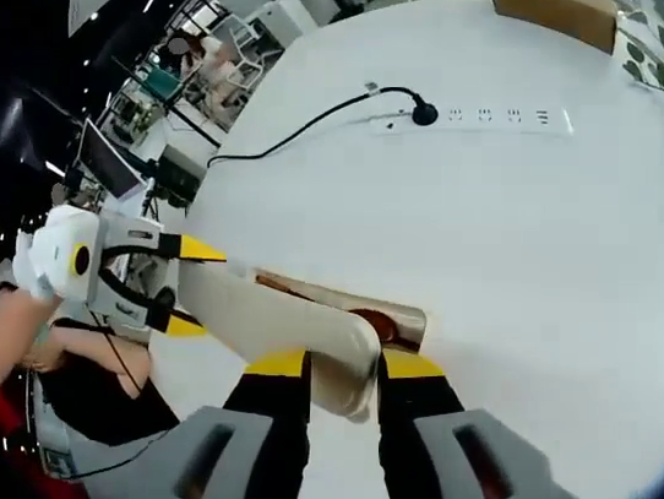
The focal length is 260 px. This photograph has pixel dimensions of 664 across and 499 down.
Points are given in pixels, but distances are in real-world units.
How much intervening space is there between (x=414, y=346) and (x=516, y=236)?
0.15m

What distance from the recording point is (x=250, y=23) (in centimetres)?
243.9

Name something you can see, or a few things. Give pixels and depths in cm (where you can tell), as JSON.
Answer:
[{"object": "cutlery case", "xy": [392, 324], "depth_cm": 24.0}, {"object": "black cable", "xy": [303, 129]}]

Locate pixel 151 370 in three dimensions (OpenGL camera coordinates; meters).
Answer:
(-0.435, -0.298, -0.460)

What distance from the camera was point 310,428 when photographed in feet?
0.80

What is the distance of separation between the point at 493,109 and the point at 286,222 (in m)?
0.34

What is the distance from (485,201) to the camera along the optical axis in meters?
0.23

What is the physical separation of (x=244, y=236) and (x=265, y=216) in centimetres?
5.1

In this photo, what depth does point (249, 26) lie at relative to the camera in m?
2.41

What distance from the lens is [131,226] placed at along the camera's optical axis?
0.18 m

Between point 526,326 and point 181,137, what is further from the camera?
point 181,137

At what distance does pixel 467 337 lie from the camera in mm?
204

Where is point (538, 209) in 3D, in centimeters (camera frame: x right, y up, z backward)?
(21.0, 3.8, -20.0)

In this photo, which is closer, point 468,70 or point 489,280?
point 489,280

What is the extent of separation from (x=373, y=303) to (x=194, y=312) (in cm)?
18.0

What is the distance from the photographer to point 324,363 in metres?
0.12

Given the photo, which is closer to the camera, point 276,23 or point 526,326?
point 526,326

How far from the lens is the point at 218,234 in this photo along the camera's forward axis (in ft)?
1.50
